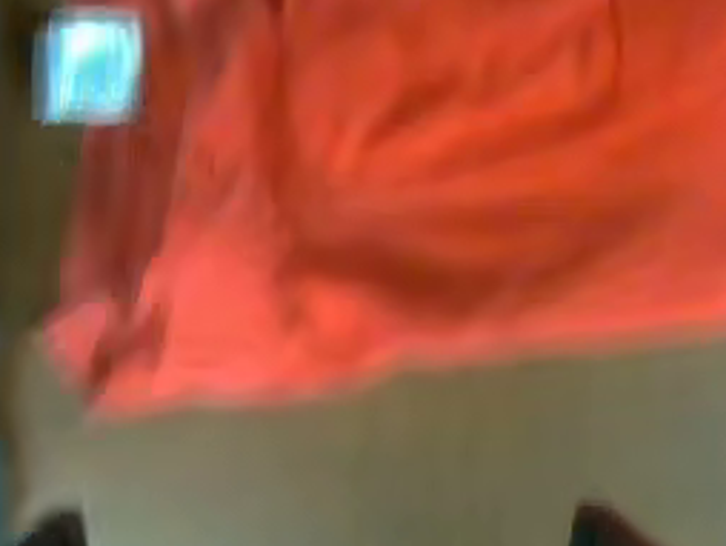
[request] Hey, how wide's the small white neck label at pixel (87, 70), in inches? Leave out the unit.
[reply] 1.8
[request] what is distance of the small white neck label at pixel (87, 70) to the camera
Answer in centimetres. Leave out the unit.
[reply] 35.4
